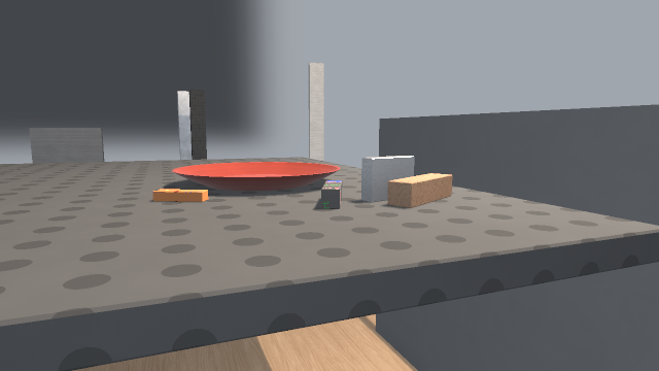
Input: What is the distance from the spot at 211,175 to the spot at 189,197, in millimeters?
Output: 211 millimeters.
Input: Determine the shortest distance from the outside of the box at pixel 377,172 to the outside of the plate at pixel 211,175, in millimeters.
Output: 89 millimeters.
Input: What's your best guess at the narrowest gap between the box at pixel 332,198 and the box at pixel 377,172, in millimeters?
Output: 24 millimeters.
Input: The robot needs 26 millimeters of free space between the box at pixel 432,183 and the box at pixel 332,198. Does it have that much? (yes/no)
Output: Yes.
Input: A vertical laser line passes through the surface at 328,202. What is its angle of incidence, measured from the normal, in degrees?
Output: 89 deg.
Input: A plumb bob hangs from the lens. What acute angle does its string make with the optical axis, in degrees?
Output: 82 deg.
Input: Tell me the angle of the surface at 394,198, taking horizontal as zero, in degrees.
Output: 90 deg.
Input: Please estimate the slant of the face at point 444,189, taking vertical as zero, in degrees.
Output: 0 deg.
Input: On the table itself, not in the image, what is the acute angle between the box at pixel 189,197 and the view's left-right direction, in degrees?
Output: 5 deg.
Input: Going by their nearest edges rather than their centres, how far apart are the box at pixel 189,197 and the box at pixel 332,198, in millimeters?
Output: 142 millimeters.
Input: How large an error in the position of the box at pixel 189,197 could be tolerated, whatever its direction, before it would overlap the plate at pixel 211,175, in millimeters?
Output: 32 millimeters.
